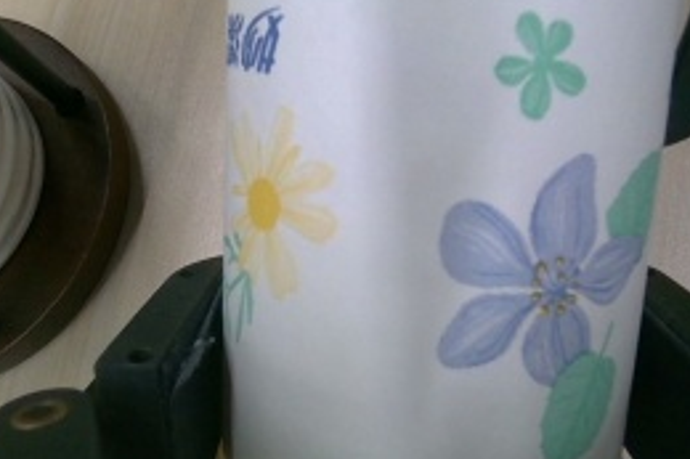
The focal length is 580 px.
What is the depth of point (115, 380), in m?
0.065
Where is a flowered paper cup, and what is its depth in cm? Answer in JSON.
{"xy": [452, 65], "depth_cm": 4.7}
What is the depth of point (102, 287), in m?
0.157
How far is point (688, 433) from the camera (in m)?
0.064
